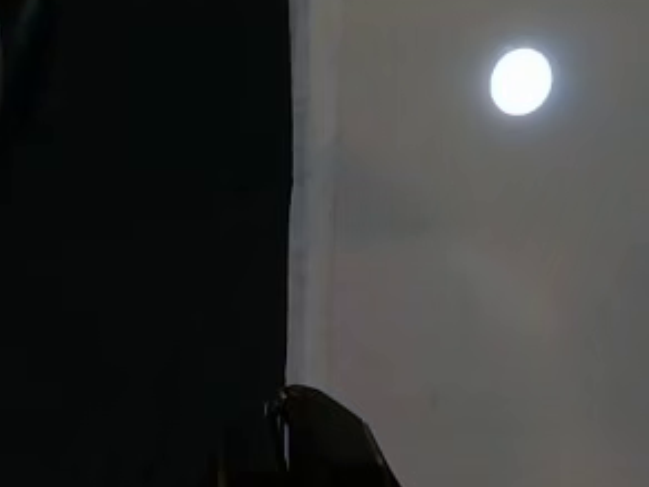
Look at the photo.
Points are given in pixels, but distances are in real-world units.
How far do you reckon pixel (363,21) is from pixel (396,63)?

39 mm

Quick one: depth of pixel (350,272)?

686 mm

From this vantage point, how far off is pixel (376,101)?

656 mm

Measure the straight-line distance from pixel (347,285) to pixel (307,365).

69 mm

